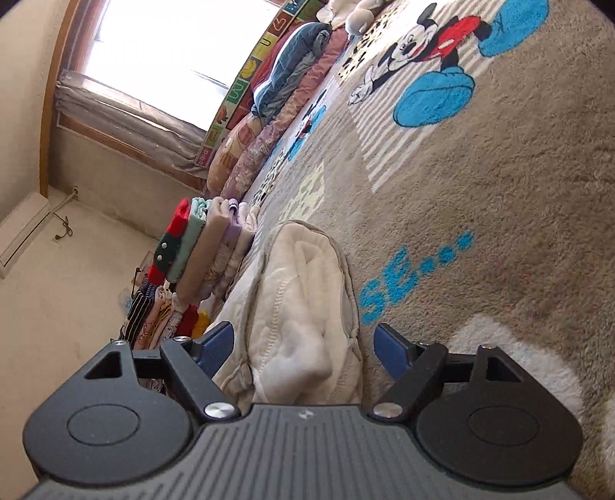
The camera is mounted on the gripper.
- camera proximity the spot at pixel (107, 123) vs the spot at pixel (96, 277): The spot at pixel (107, 123)
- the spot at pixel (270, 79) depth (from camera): 115.7 centimetres
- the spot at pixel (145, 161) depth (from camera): 184.5 centimetres
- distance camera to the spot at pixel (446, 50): 20.6 centimetres
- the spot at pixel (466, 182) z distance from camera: 13.5 centimetres
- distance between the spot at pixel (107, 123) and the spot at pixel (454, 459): 231.8 centimetres
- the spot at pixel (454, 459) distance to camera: 3.6 centimetres
